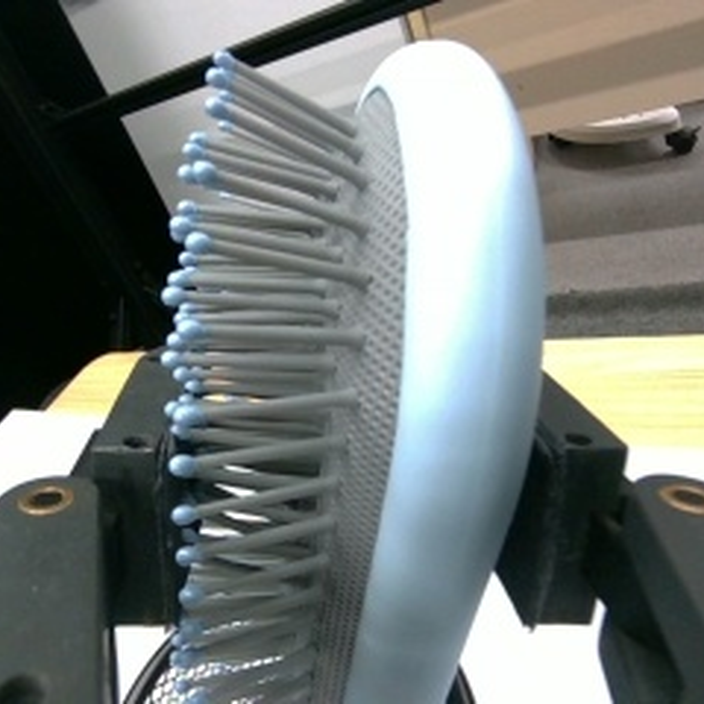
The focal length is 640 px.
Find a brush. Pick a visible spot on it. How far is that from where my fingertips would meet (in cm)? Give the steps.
Where the fingertips would meet: at (321, 388), depth ≈ 11.2 cm
Brush: at (356, 288), depth ≈ 7.9 cm
Ahead = object depth − fingertip depth = 7.9 − 11.2 = -3.3 cm
Right of the fingertips ≈ 0.2 cm
Down from the fingertips ≈ -1.4 cm
Straight-line distance = √(ahead² + right² + down²) = √((-3.3)² + 0.2² + (-1.4)²) = 3.6 cm
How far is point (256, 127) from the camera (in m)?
0.081
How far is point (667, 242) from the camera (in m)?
1.324
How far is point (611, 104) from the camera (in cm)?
114.0
